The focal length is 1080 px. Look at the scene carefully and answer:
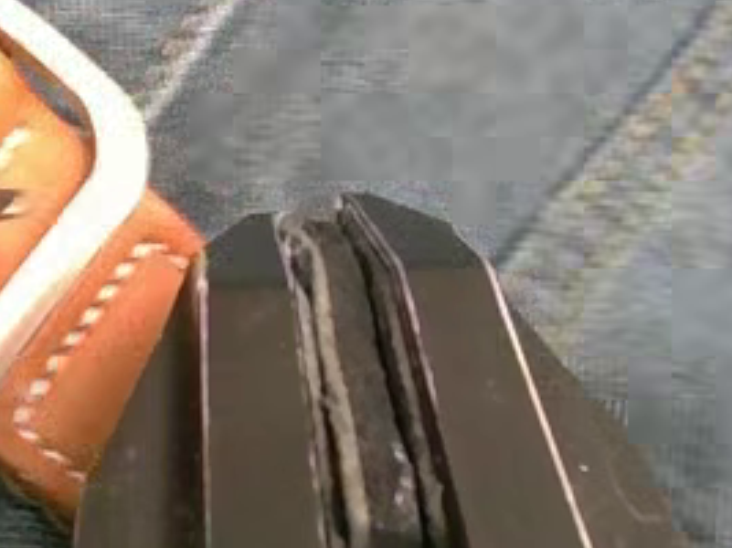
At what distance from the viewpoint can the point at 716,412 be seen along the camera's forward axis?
14.5cm

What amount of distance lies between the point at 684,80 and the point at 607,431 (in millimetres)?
109

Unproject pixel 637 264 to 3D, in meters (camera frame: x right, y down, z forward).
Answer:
(0.036, -0.002, 0.151)

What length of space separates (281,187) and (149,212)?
36mm

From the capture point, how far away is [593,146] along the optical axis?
0.15 m

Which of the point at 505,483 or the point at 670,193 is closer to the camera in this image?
the point at 505,483

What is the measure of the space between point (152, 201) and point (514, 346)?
1.75 inches

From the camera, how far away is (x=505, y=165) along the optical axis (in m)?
0.15

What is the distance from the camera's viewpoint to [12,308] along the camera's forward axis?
94 mm

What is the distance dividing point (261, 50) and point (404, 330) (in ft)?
0.26

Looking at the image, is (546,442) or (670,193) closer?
(546,442)

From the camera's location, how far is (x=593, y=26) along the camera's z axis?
6.40 inches

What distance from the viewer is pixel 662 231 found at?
6.07 inches

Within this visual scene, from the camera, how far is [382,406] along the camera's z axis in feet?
0.23

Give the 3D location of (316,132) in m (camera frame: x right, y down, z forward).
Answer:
(-0.007, -0.019, 0.141)

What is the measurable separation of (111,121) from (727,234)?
0.09 metres

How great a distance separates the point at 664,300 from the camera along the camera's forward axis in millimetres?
150

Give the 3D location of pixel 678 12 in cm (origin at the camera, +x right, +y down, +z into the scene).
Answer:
(4.7, -4.0, 16.9)

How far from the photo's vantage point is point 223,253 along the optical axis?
0.257 ft
